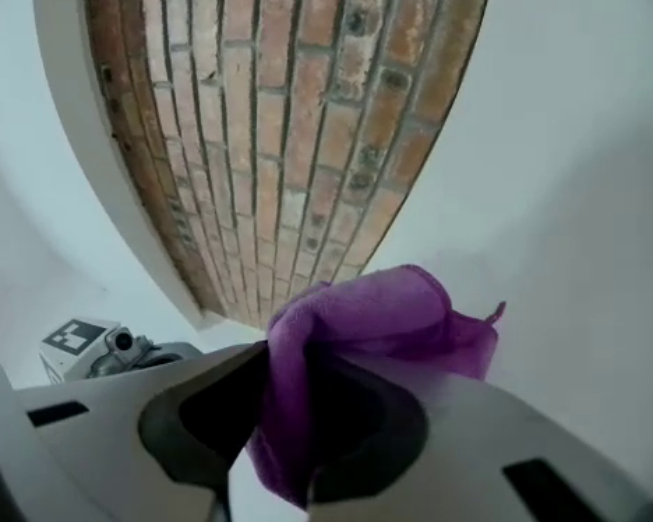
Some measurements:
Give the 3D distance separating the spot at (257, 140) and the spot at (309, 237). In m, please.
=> roughly 0.257 meters
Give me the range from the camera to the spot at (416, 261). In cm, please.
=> I'd estimate 30.6 centimeters.
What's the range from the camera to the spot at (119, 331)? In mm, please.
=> I'd say 141 millimeters.
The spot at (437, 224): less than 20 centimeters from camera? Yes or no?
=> no
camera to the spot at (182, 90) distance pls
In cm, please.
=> 25.4 centimeters from the camera.
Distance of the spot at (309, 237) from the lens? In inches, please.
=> Roughly 20.2 inches.
